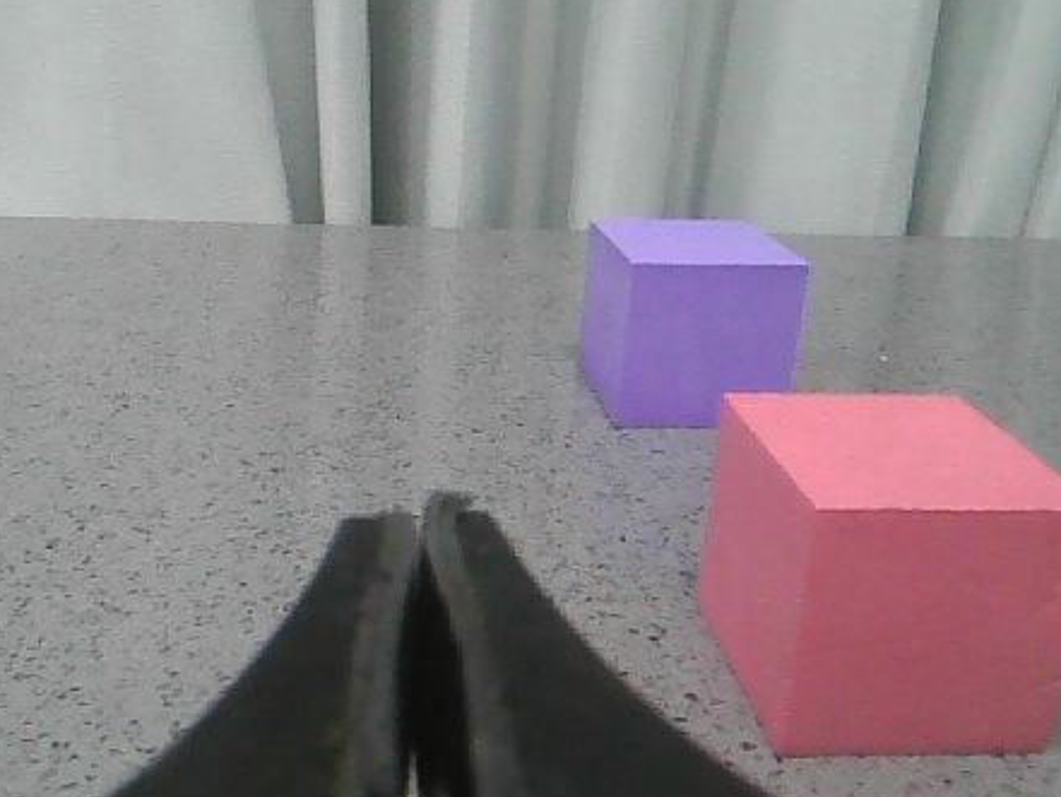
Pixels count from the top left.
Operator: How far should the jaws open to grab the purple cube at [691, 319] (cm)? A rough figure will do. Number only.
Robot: 8
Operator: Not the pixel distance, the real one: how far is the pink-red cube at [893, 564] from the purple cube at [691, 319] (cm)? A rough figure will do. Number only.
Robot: 17
